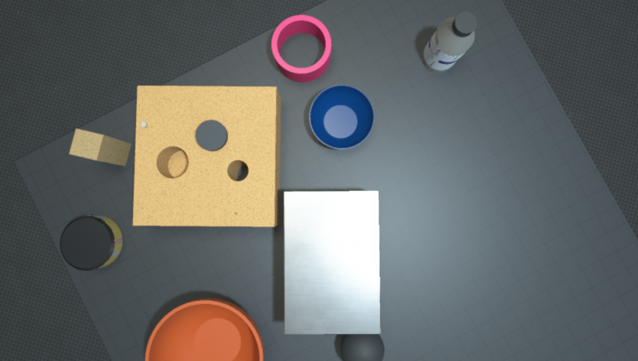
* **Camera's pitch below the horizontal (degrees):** 87
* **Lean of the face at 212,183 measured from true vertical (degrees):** 90
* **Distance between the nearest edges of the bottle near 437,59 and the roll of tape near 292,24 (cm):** 15.2
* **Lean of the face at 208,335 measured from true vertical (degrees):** 90
